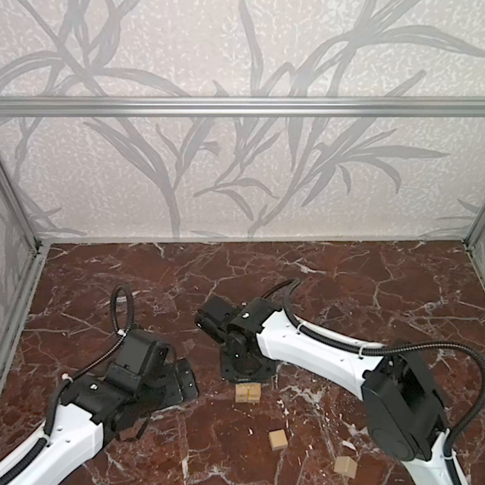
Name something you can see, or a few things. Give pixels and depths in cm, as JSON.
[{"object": "small wood cube", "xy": [346, 465], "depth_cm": 85.0}]
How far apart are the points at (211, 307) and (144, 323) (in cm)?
36.0
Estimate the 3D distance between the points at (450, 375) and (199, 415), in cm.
54.2
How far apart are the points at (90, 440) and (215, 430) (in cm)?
41.0
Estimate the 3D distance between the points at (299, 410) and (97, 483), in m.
0.409
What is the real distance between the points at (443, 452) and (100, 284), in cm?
85.3
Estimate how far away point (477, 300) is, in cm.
113.1
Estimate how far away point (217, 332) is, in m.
0.750
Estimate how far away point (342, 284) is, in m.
1.152
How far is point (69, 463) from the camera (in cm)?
52.3
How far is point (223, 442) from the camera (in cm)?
89.6
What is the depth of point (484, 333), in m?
1.065
